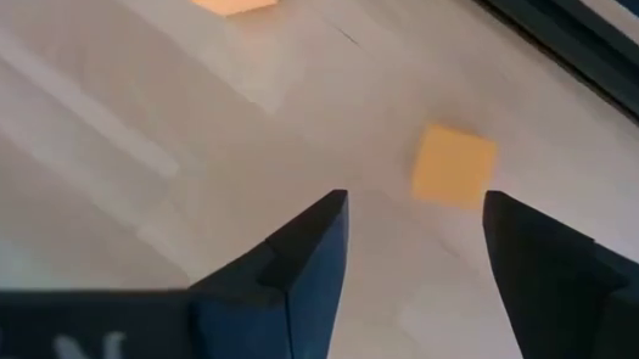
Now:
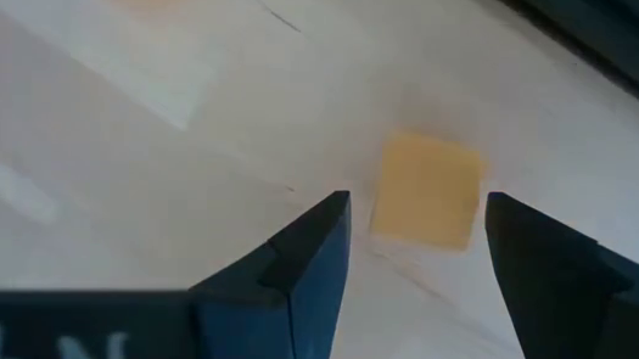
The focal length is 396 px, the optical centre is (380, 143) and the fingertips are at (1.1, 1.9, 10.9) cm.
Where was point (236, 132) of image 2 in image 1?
[311, 118]
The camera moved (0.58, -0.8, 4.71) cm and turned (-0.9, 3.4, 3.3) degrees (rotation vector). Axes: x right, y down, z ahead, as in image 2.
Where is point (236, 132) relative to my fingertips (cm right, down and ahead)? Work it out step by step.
In image 1: (311, 118)
Lens distortion: small
With the camera's turn undone = (311, 118) rotated by (0.9, -3.4, -3.3) degrees = (285, 116)
Parallax in x = 285 − 236 = 49 px
Pixels from centre = 285 − 380 = -95 px
Depth = (focal length × move right − pixels from centre × move ahead) ÷ parallax = (396 × 0.58 − (-95) × 4.71) ÷ 49 = (229.68 − (-447.45)) ÷ 49 = 677.13 ÷ 49 = 13.8 cm
Right of the camera = (x − centre x) × depth ÷ focal length = (236 − 380) × 13.8 ÷ 396 = -5.0 cm
Down from the camera = (y − centre y) × depth ÷ focal length = (132 − 143) × 13.8 ÷ 396 = -0.4 cm
From the fingertips = (right, down, depth) − fingertips = (-5.0, -0.4, 13.8) − (1.1, 1.9, 10.9) = (-6.1, -2.3, 2.9) cm
Would closing now pinch that exact spot? no
